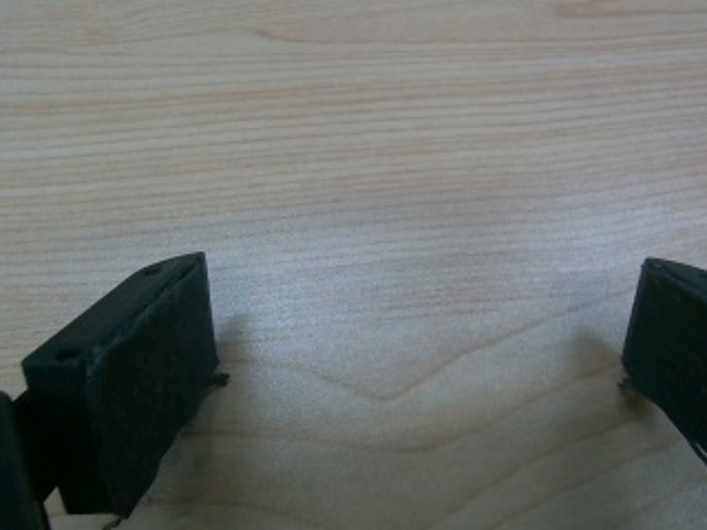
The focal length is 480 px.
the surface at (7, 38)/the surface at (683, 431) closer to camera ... the surface at (683, 431)
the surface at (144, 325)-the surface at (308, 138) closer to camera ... the surface at (144, 325)
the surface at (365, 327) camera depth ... 10.2 centimeters
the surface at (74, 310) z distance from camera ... 10.7 centimeters
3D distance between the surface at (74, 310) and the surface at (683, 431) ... 11.9 centimeters
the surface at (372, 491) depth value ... 8.8 centimeters
